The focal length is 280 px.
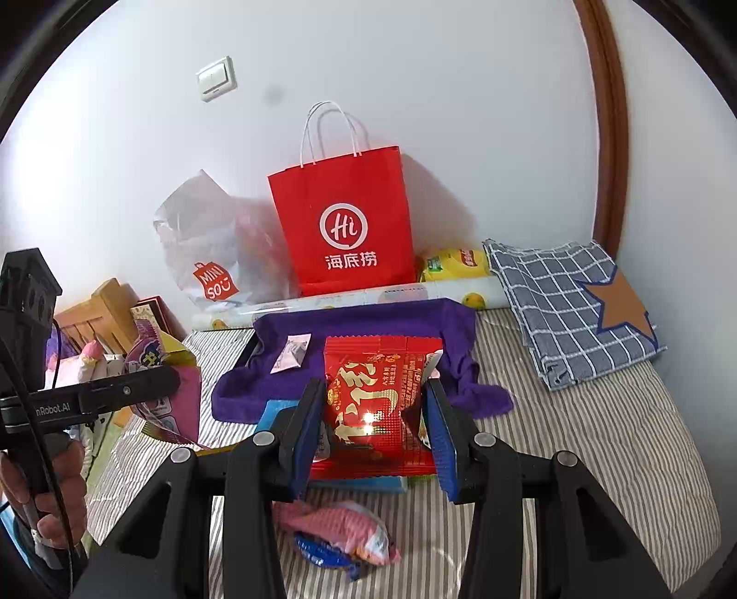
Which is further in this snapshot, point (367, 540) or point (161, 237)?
point (161, 237)

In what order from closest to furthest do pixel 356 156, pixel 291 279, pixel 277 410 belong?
pixel 277 410, pixel 356 156, pixel 291 279

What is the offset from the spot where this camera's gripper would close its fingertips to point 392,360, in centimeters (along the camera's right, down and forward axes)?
(0.6, -1.7, -1.3)

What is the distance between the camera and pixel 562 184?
46.0 cm

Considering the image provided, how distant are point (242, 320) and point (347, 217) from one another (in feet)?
0.927

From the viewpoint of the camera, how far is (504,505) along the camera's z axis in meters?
0.050

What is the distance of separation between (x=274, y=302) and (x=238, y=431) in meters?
0.261

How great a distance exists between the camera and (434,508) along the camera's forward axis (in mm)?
221

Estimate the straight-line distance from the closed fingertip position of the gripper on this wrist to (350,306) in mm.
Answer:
352

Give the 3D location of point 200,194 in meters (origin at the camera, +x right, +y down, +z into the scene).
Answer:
(-0.314, -0.216, 0.408)

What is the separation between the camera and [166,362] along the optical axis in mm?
142

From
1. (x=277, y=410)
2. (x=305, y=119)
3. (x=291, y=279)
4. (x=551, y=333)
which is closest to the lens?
(x=277, y=410)

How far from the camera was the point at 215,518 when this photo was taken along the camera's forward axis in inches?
8.59

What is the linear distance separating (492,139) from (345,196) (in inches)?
12.06

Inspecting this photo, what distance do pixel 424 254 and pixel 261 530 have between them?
56.5 cm

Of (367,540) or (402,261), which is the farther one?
(402,261)

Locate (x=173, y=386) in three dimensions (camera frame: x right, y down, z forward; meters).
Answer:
(-0.124, 0.044, 0.139)

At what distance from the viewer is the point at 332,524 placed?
17.7 cm

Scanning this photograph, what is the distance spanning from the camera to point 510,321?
0.432 meters

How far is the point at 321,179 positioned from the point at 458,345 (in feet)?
1.083

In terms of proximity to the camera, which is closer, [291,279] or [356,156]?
[356,156]

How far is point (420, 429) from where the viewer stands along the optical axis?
0.106 meters

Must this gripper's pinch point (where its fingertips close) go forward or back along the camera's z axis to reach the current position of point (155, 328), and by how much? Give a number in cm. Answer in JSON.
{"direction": "forward", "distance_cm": 2.5}

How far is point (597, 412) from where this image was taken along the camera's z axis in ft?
0.836

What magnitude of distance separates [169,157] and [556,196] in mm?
883

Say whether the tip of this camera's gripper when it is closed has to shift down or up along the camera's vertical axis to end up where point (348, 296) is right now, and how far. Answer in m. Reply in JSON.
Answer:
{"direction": "up", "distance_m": 0.067}

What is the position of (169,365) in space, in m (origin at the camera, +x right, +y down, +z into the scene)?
(-0.130, 0.032, 0.143)
